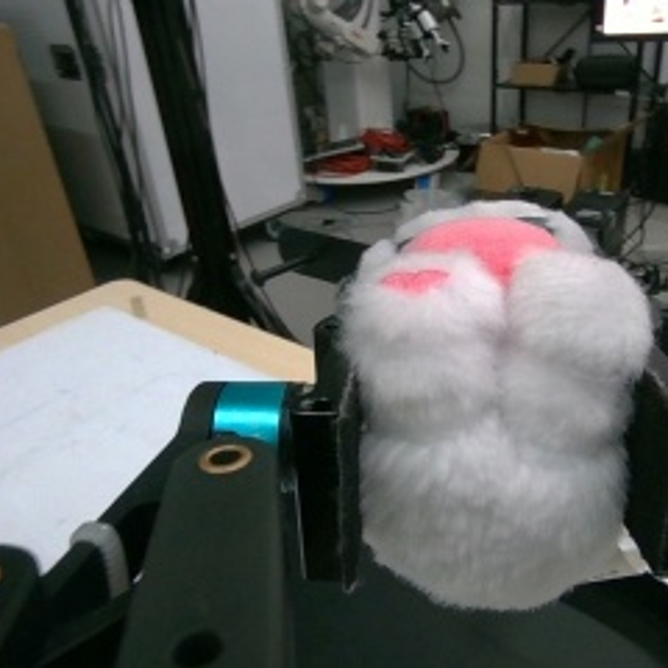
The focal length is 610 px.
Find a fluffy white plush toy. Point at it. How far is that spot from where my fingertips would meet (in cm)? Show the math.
Where the fingertips would meet: at (465, 368), depth ≈ 11.2 cm
Fluffy white plush toy: at (496, 321), depth ≈ 8.7 cm
Ahead = object depth - fingertip depth = 8.7 - 11.2 = -2.5 cm
Right of the fingertips ≈ 0.3 cm
Down from the fingertips ≈ -0.8 cm
Distance = √(ahead² + right² + down²) = √((-2.5)² + 0.3² + (-0.8)²) = 2.6 cm
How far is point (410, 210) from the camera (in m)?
2.757
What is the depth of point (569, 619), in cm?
32.4
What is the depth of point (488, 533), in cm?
8.3
